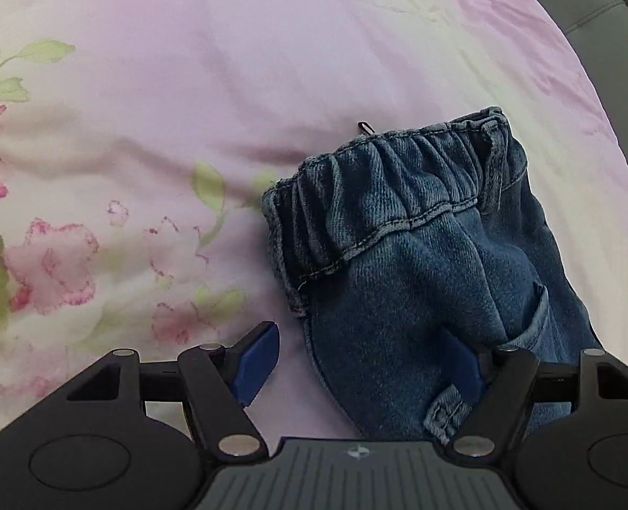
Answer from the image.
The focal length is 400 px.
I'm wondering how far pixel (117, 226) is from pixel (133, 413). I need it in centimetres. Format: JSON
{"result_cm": 8.9}
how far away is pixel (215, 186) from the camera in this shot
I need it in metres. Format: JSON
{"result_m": 0.172}
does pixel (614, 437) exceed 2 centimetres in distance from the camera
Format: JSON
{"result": true}
